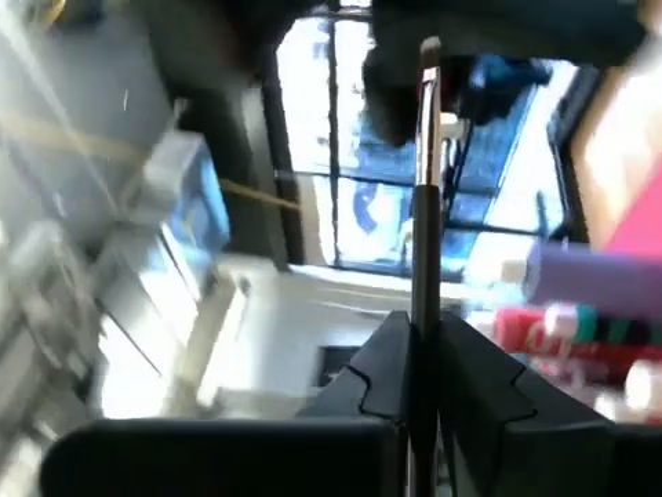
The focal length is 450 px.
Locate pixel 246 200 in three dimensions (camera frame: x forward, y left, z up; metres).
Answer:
(4.622, 0.843, 0.480)

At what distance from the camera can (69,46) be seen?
2.830 m

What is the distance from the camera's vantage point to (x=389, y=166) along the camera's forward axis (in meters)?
4.213

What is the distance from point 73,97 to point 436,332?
3.388 meters

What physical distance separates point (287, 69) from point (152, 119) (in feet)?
3.766

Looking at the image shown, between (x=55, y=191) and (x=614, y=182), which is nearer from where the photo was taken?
(x=614, y=182)

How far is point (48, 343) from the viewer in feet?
9.890

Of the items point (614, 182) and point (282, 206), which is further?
point (282, 206)

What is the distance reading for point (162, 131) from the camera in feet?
12.654

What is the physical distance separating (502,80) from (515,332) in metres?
2.164

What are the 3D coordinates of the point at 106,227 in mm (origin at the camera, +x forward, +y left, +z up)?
(3383, 1604, 154)

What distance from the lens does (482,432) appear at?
0.203 feet

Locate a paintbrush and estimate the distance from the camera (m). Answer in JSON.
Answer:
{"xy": [424, 180], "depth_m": 0.103}

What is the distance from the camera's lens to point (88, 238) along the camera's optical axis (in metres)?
3.219

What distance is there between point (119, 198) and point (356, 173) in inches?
79.86

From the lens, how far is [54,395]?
3.126m

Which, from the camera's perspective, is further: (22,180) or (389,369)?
(22,180)

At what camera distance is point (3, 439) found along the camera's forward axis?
281.5cm
